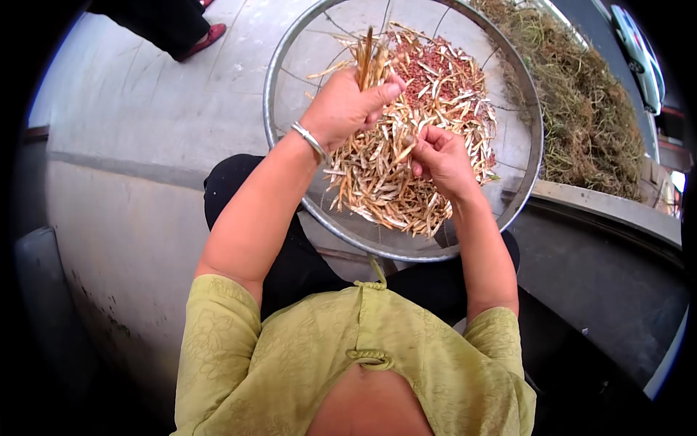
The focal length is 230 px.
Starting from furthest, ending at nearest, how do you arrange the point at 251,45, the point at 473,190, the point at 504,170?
1. the point at 504,170
2. the point at 251,45
3. the point at 473,190

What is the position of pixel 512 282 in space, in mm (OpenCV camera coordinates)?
(239, 93, 278)

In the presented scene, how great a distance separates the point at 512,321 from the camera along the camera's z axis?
0.243m

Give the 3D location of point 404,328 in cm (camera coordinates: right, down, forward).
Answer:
(5.2, 11.9, 22.8)

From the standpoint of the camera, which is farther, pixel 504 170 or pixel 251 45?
pixel 504 170

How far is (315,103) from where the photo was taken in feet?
0.612

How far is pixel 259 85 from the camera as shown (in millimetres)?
591

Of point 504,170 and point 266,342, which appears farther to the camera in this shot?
point 504,170

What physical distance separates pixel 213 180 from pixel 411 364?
32.9 cm

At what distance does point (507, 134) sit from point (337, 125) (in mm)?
953

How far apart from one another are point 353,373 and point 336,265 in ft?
2.116

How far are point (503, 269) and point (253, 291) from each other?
34.7cm

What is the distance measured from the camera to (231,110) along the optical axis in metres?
0.592

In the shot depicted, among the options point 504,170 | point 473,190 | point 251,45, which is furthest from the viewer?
point 504,170

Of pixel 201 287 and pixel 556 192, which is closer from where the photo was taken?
pixel 201 287

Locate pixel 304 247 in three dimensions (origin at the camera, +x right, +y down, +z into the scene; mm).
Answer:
(-90, 43, 372)

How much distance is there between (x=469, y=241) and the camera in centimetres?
28.8

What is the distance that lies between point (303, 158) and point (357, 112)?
0.067 metres

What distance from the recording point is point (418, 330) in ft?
0.749

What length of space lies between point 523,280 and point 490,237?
625 millimetres

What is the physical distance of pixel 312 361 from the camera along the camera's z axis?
0.164 meters

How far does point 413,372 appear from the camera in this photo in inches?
7.42

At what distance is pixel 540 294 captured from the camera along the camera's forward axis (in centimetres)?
57.1
